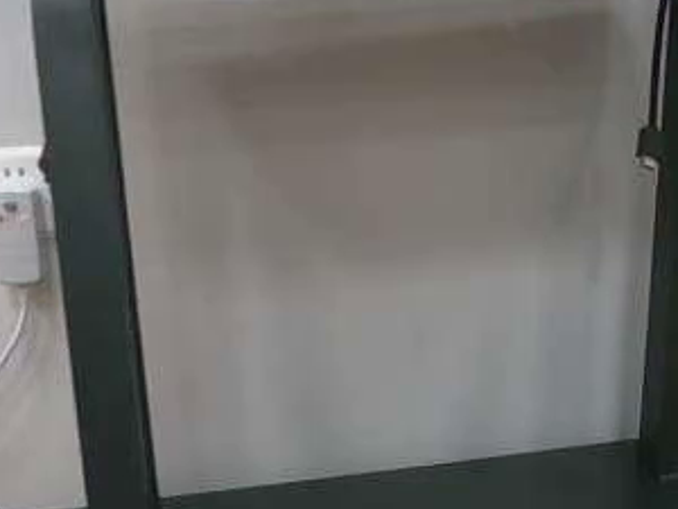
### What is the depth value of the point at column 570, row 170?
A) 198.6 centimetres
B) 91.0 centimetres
B

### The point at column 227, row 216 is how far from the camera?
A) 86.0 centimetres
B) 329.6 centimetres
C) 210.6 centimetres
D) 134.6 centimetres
A

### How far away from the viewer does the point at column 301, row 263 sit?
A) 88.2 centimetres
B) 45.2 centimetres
A

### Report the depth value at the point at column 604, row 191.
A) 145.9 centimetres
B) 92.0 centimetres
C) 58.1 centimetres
B

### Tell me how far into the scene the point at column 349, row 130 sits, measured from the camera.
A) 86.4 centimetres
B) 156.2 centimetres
A

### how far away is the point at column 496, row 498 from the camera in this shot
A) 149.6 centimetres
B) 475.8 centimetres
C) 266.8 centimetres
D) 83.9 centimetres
D

